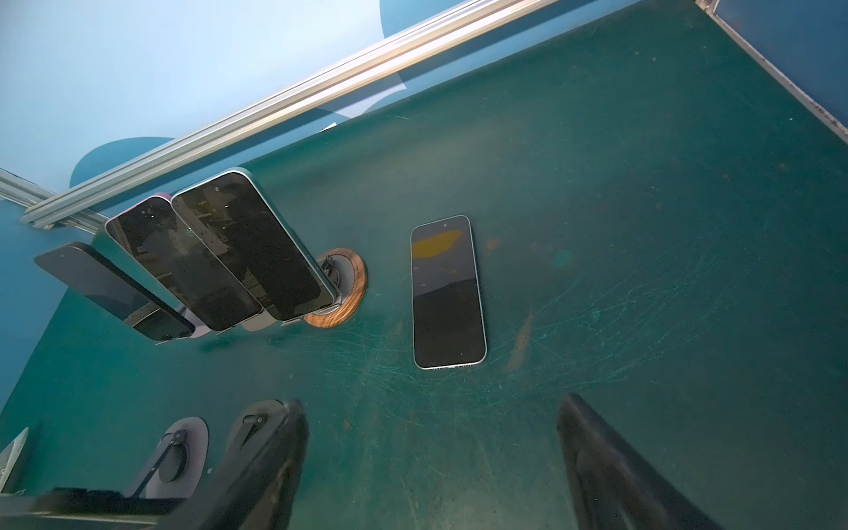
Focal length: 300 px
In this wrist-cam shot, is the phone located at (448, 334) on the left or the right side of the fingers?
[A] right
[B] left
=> A
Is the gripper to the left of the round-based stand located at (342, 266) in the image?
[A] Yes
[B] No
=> B
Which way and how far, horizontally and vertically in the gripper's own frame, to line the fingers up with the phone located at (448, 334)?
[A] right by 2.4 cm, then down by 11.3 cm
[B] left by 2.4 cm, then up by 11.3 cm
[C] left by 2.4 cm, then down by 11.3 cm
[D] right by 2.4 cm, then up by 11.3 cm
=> A
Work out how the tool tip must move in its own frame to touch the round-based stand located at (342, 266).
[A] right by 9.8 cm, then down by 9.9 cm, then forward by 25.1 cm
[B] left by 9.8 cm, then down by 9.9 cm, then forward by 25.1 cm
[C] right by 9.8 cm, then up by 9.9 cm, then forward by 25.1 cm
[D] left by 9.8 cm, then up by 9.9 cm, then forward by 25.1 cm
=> B
